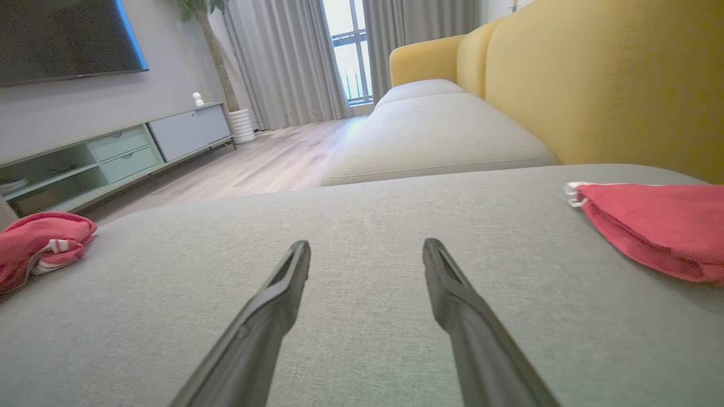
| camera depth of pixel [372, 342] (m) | 0.201 |
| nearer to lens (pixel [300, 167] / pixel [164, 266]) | pixel [164, 266] |
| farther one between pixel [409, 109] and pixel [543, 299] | pixel [409, 109] |
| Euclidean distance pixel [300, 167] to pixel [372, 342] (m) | 1.966 |
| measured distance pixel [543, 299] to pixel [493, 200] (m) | 0.162 |
